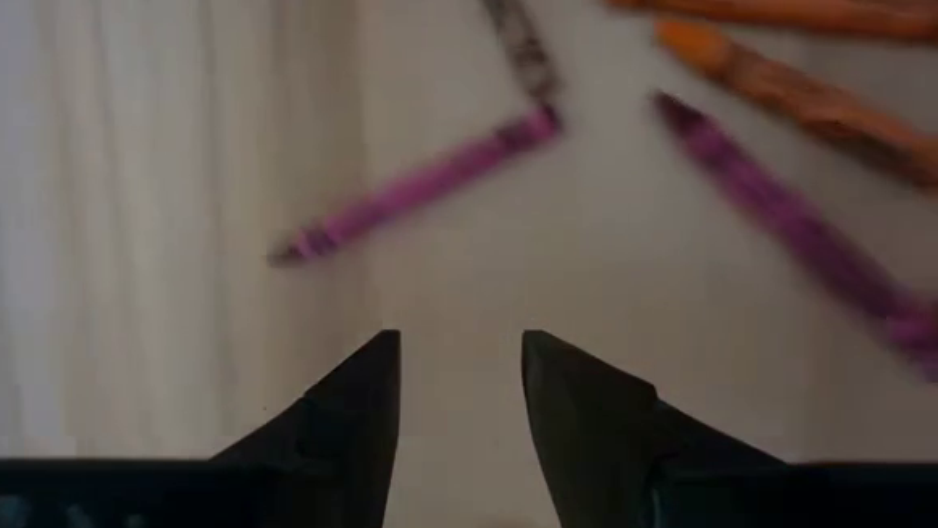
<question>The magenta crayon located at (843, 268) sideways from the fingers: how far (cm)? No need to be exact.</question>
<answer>9 to the right</answer>
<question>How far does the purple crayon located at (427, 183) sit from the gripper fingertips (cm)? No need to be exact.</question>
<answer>6</answer>
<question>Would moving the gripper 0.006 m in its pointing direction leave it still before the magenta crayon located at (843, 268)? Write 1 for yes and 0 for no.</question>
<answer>1</answer>
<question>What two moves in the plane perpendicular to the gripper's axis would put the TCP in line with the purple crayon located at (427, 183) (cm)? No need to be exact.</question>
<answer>1 to the left; 3 up</answer>
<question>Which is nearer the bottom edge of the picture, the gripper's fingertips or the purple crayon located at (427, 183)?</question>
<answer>the gripper's fingertips</answer>
